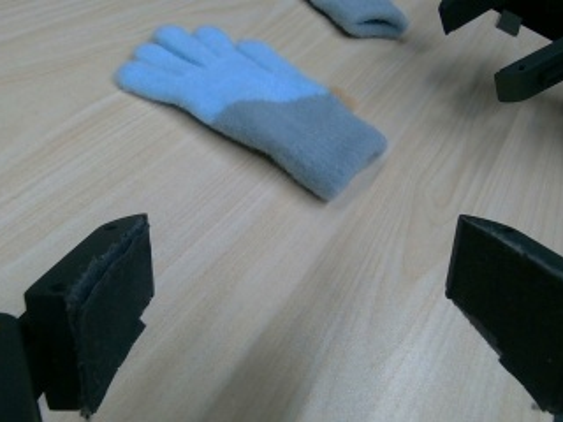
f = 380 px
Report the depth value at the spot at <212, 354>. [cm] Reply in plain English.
The spot at <212, 354> is at a depth of 12.5cm.
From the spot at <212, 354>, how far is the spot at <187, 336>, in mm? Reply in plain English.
The spot at <212, 354> and the spot at <187, 336> sit about 10mm from each other.
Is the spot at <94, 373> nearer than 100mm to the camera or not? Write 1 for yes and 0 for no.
1
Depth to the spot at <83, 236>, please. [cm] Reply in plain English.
The distance from the camera to the spot at <83, 236> is 13.6cm.
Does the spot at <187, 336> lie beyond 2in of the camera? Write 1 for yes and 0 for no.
1
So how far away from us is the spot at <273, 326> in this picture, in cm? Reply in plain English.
Seen from the camera, the spot at <273, 326> lies at a depth of 13.6cm.
